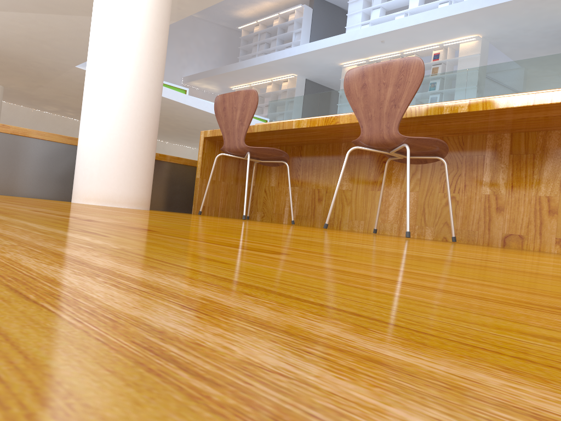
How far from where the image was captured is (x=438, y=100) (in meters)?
9.25

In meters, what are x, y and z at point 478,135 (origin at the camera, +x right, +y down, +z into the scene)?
(1.00, -0.38, 2.46)

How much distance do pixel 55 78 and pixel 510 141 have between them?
32.8 ft

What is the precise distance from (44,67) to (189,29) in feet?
24.8

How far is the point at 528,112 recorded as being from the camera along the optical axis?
195 cm

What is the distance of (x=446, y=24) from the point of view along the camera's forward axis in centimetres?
950

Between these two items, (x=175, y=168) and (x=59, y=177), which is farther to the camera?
(x=175, y=168)

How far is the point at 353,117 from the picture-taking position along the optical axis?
2483mm

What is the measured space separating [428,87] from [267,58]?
5.00 meters

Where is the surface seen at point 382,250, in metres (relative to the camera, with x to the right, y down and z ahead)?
(0.11, 0.04, 0.51)

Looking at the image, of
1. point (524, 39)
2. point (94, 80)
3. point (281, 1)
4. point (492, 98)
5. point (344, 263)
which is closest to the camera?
point (344, 263)

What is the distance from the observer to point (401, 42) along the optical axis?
34.8 ft

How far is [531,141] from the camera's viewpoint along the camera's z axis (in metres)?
2.27

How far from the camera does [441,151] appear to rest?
2056 millimetres

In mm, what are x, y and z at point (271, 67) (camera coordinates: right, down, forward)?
(-247, -3908, 13254)

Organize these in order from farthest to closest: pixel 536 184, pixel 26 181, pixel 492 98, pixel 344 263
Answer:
1. pixel 26 181
2. pixel 536 184
3. pixel 492 98
4. pixel 344 263

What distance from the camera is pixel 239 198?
12.2 feet

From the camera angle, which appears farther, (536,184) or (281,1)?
(281,1)

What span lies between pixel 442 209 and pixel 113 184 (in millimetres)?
1762

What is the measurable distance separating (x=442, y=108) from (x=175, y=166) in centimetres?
210

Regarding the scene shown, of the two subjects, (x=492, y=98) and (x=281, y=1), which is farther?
(x=281, y=1)

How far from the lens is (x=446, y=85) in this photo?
9.15 meters

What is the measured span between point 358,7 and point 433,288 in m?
13.3
